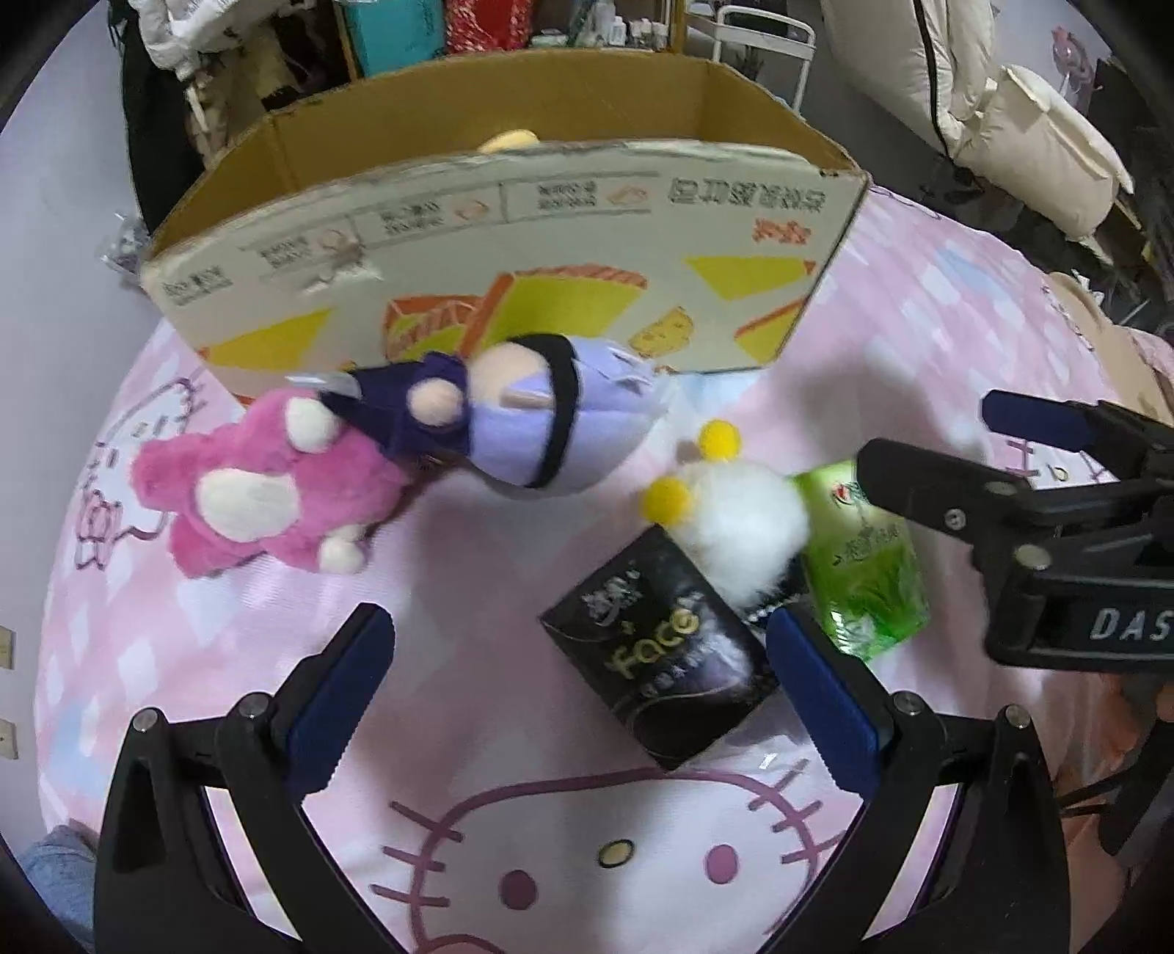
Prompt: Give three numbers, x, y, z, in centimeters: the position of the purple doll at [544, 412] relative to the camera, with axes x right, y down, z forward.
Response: (-1.0, -1.7, 11.6)

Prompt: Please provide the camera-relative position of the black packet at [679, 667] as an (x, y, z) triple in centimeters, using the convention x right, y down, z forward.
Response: (2.7, 5.2, 11.5)

